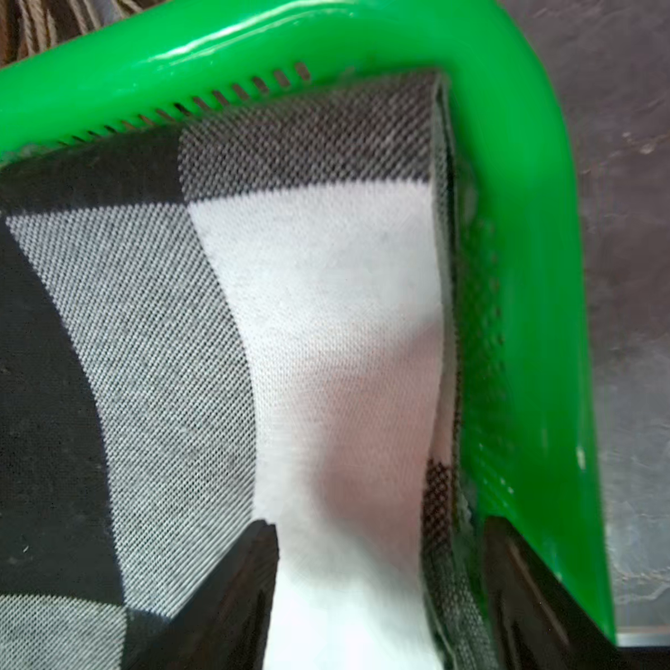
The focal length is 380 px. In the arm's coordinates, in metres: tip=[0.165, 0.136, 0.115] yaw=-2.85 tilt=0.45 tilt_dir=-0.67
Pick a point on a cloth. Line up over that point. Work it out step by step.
Cloth: pixel (152, 333)
Spot straight below the gripper: (431, 412)
Offset right in the image: about -0.090 m
Offset up in the image: about 0.045 m
Image right, in the arm's axes = (cos(yaw), sin(yaw)) = (cos(-2.85), sin(-2.85)) = (-0.958, -0.287)
Image up, in the arm's axes = (-sin(yaw), cos(yaw)) = (0.287, -0.958)
Move = offset right * image right + offset up * image up = -0.090 * (-0.958, -0.287) + 0.045 * (0.287, -0.958) = (0.099, -0.017) m
Goal = tip + move = (0.165, 0.136) + (0.099, -0.017) = (0.264, 0.119) m
Distance to move = sqrt(0.099^2 + (-0.017)^2) = 0.100 m
Lined up already (within 0.02 m)? 0.100 >= 0.02, so no
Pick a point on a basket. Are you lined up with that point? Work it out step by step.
Basket: pixel (200, 54)
Spot straight below the gripper: (431, 412)
Offset right in the image: about -0.057 m
Offset up in the image: about 0.123 m
Image right, in the arm's axes = (cos(yaw), sin(yaw)) = (cos(-2.85), sin(-2.85)) = (-0.958, -0.287)
Image up, in the arm's axes = (-sin(yaw), cos(yaw)) = (0.287, -0.958)
Move = offset right * image right + offset up * image up = -0.057 * (-0.958, -0.287) + 0.123 * (0.287, -0.958) = (0.090, -0.101) m
Goal = tip + move = (0.165, 0.136) + (0.090, -0.101) = (0.255, 0.035) m
Distance to move = sqrt(0.090^2 + (-0.101)^2) = 0.135 m
Lined up (within 0.02 m)? 0.135 >= 0.02, so no
